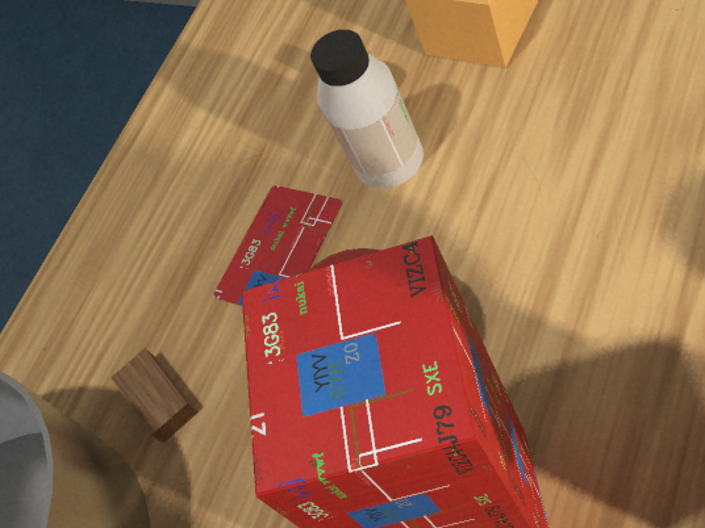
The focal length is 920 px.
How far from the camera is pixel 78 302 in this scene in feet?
1.997

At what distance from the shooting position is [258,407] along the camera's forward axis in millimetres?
296

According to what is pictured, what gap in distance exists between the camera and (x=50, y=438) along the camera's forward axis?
445mm

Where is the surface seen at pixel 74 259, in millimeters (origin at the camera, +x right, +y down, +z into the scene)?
(-186, -3, 629)

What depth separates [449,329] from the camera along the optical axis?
288mm

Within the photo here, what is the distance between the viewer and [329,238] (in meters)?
0.570

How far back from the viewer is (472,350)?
0.330 metres

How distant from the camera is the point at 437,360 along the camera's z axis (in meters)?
0.284

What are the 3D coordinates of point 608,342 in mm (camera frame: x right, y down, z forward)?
(135, 41, 478)

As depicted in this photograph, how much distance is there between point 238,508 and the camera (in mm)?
499

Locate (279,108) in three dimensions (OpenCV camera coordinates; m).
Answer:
(-0.050, -0.108, 0.640)

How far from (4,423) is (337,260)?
0.230 metres

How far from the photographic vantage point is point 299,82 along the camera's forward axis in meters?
0.647
